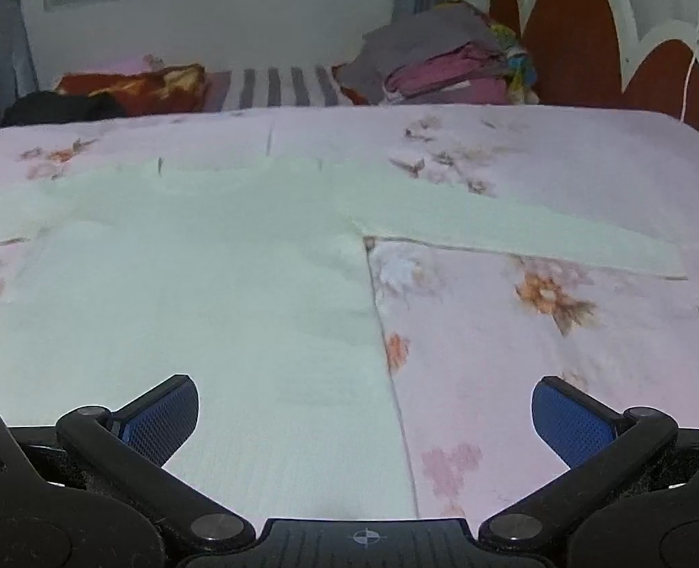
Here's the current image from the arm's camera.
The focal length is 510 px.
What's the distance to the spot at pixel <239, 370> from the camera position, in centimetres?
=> 36.6
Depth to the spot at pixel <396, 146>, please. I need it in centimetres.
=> 70.9
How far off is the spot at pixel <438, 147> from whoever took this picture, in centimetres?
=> 71.5
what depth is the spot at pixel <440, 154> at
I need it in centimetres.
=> 69.8
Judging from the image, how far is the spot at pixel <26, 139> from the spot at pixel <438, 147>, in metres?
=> 0.679
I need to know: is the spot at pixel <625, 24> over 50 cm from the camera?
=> Yes.
